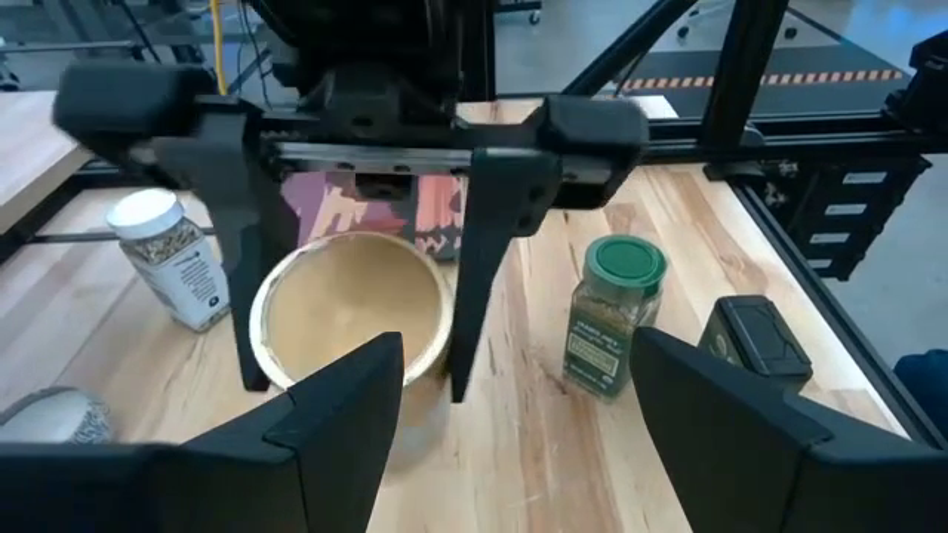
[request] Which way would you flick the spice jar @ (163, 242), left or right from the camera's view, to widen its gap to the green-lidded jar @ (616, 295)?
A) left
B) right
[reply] A
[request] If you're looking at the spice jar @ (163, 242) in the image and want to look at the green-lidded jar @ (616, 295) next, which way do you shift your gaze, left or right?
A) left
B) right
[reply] B
